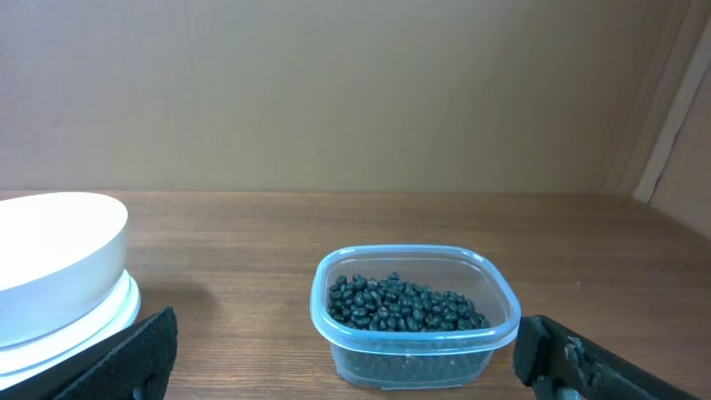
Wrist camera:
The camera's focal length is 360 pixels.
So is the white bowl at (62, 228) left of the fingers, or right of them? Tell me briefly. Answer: From what I can see, left.
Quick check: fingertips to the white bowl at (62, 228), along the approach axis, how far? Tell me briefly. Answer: 24cm along the approach axis.
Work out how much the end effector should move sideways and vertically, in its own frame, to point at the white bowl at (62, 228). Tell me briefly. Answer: It's 30cm left and 11cm down.
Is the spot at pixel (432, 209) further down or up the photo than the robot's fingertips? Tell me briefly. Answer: In the photo, the spot at pixel (432, 209) appears further up.
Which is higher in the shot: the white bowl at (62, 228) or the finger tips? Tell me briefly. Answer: In the shot, the white bowl at (62, 228) appears higher than the finger tips.
